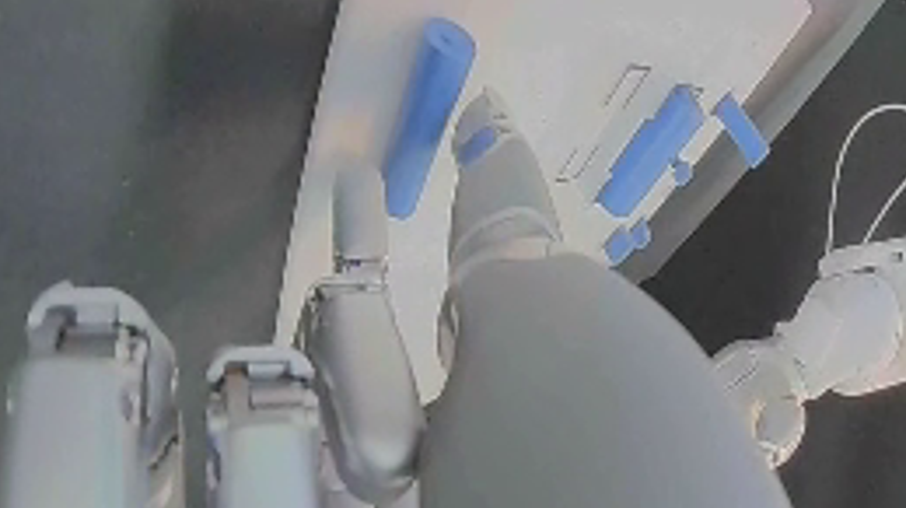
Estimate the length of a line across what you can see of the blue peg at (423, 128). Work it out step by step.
Physical size: about 5.1 cm
Edges: (398, 219), (453, 23)
Size in pixels = sqrt((453 - 398)^2 + (219 - 23)^2) = 204 px
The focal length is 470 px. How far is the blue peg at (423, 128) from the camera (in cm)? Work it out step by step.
Depth = focal length * physical size / size in pixels = 470 * 5.1 / 204 = 11.8 cm
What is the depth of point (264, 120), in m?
0.109
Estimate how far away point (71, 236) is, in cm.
9.2
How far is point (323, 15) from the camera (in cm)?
9.8
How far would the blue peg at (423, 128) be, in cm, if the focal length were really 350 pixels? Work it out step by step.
Depth = focal length * physical size / size in pixels = 350 * 5.1 / 204 = 8.7 cm
